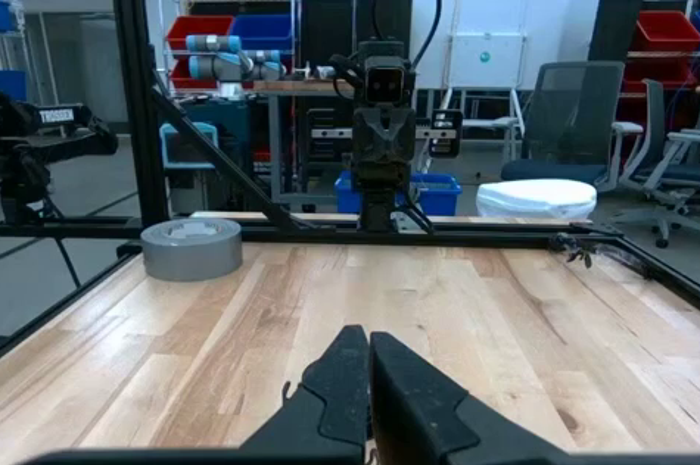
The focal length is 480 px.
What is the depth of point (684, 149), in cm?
314.4
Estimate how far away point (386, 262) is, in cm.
67.8
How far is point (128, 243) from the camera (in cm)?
74.6
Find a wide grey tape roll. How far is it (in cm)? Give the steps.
Location: (192, 247)
Edges: (143, 250), (240, 250)
Size in the image = 240 - 143 = 97 px
Physical size ≈ 12.6 cm
Distance from the camera = focal length × physical size / size in the image = 480 × 12.6 / 97 = 62.4 cm
